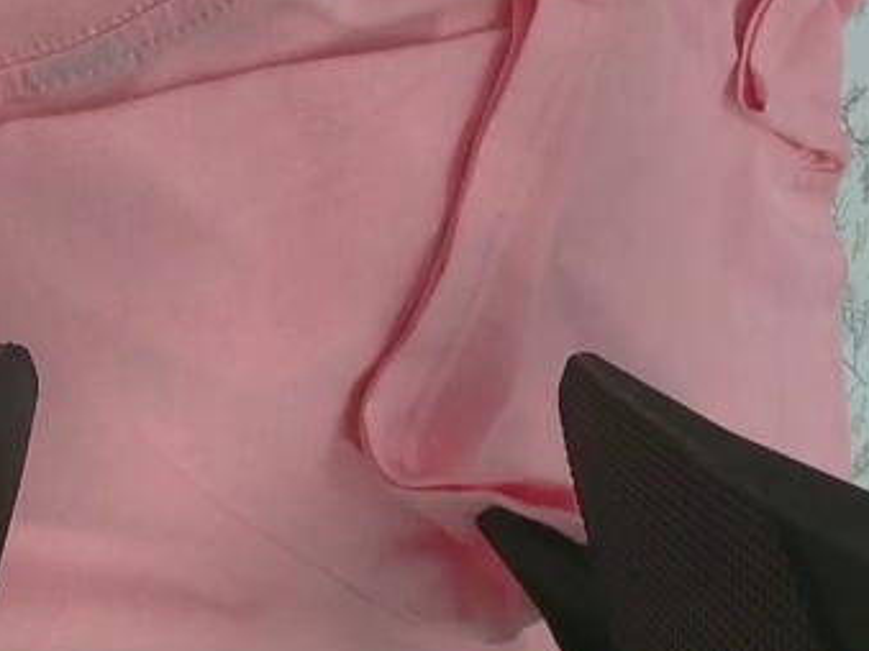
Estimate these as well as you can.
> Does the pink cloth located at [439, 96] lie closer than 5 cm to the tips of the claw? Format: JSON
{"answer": false}
